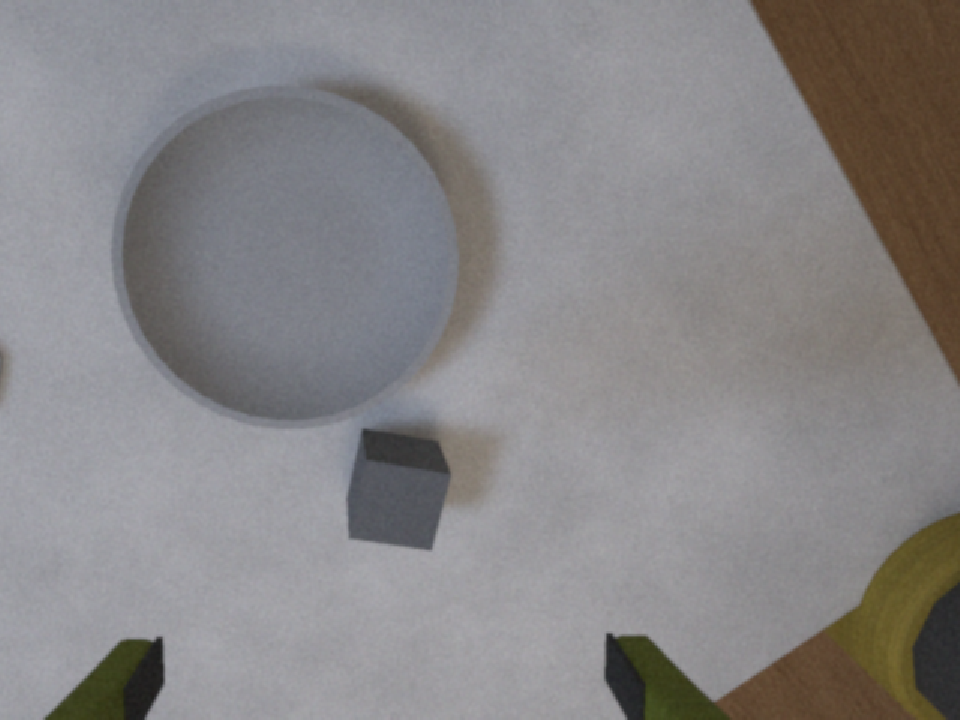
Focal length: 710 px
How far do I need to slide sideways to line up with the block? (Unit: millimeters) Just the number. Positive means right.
4

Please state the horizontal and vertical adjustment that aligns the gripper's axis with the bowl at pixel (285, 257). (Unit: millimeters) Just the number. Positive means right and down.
[-31, -75]

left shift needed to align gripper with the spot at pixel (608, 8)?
no

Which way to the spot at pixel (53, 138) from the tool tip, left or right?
left

